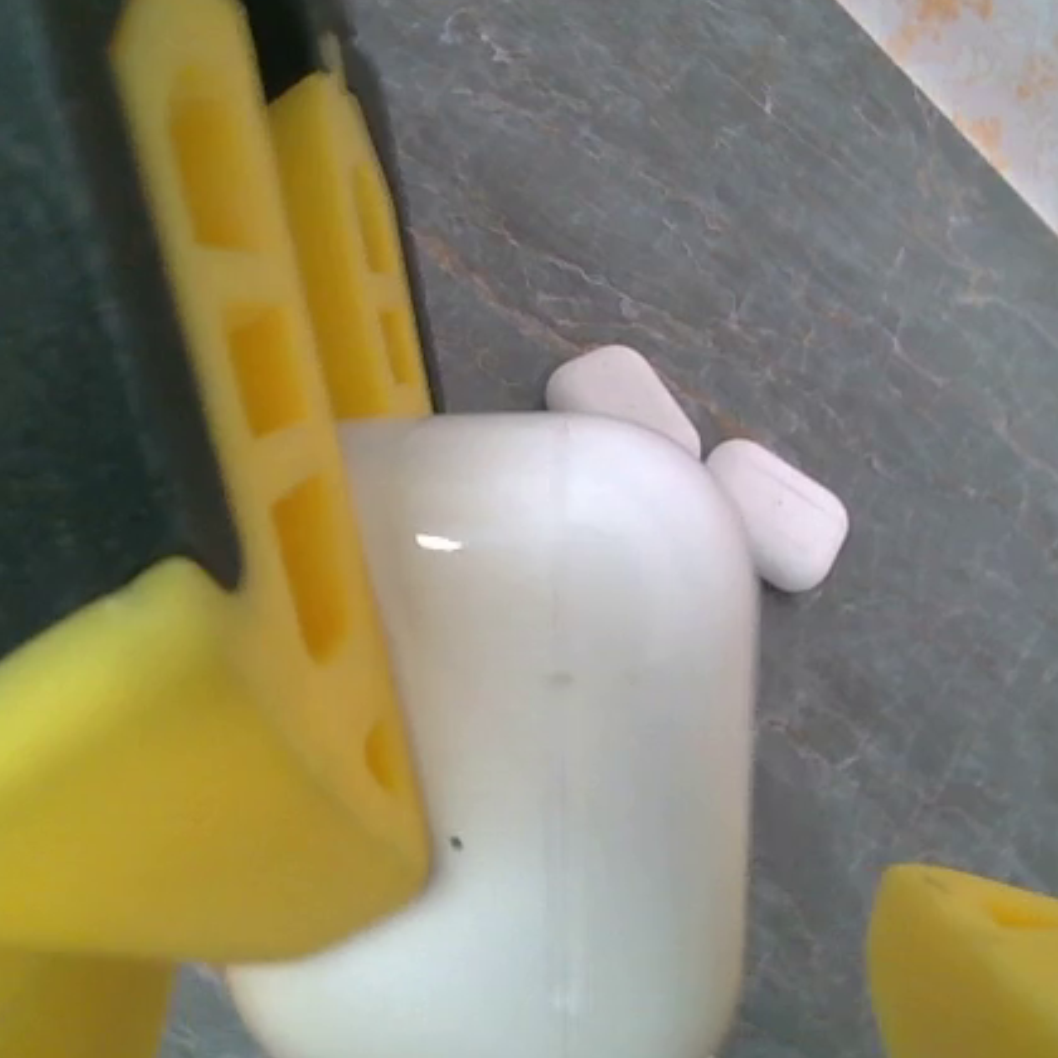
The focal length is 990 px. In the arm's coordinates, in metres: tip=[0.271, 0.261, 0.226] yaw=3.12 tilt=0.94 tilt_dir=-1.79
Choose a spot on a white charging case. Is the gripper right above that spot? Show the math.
White charging case: pixel (563, 573)
Where the gripper would land: (522, 911)
Error right in the picture ≈ -0.007 m, ignoring height (the point only appears right of the landing spot because of the viewpoint)
Error up in the picture ≈ 0.018 m
Picture right, in the arm's axes = (cos(yaw), sin(yaw)) = (cos(3.12), sin(3.12)) = (-1.000, 0.022)
Picture up, in the arm's axes = (-sin(yaw), cos(yaw)) = (-0.022, -1.000)
Move = error right × picture right + error up × picture up = -0.007 × (-1.000, 0.022) + 0.018 × (-0.022, -1.000) = (0.007, -0.018) m
Target = tip + move = (0.271, 0.261) + (0.007, -0.018) = (0.278, 0.243) m
Distance to move = √(0.007² + (-0.018)²) = 0.019 m
Lined up (within 0.02 m)? 0.019 < 0.02, so yes
